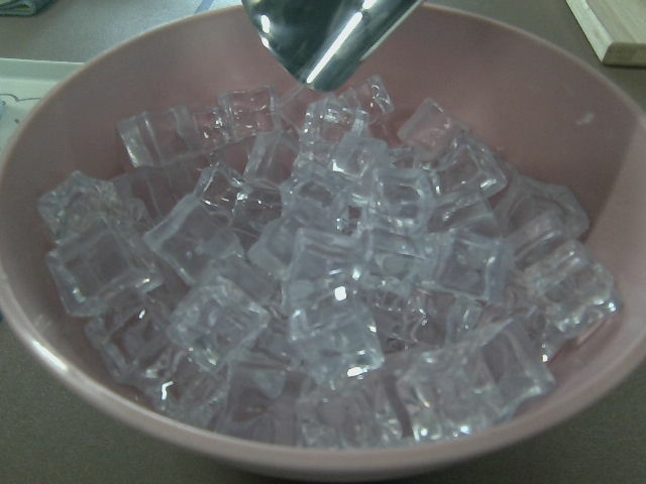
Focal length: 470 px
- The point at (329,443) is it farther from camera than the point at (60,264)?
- no
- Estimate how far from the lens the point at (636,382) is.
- I'd say 194 mm.
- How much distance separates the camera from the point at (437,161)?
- 196 mm from the camera.
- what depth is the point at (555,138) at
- Close to 183 mm.
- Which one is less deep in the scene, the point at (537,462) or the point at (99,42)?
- Should be the point at (537,462).
